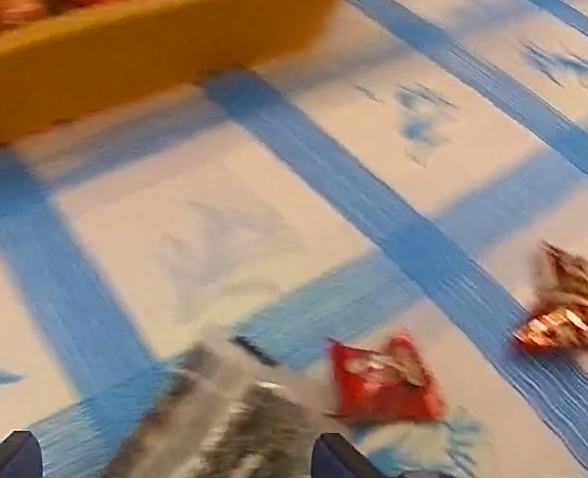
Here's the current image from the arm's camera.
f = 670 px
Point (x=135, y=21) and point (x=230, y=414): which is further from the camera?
Point (x=135, y=21).

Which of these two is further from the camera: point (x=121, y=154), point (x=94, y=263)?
Point (x=121, y=154).

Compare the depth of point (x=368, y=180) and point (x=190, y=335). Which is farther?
Point (x=368, y=180).

